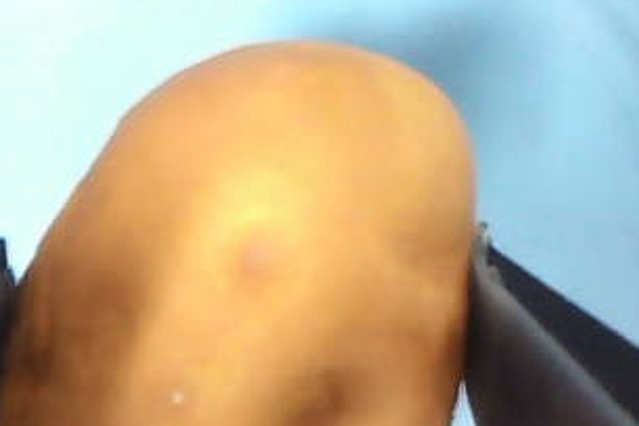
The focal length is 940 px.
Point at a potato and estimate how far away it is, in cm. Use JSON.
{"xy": [243, 316], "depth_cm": 9.9}
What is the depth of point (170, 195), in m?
0.107
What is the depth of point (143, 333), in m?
0.100
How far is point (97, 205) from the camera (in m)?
0.113
